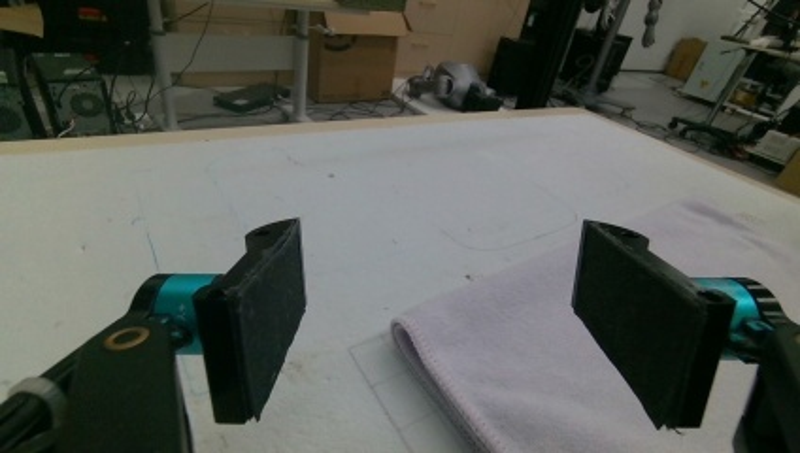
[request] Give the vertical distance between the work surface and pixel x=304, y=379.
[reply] Approx. 0.000 m
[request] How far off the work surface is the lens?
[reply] Approx. 0.168 m
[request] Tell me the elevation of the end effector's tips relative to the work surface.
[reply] Approx. 0.101 m
